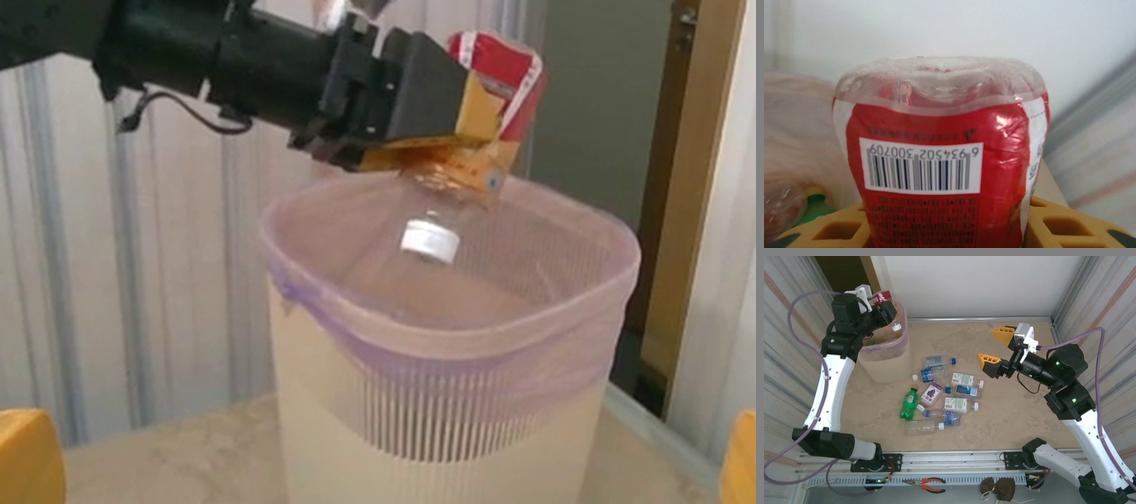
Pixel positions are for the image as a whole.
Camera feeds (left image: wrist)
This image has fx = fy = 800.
<question>In gripper-forward terms, how far away is the bottle at pixel (432,238) from the tips? Answer in millimeters. No need to be exact.</question>
<answer>Approx. 305mm</answer>
<question>Where's the bottle at pixel (432,238) relative to the claw, left or right?</question>
<answer>Right</answer>
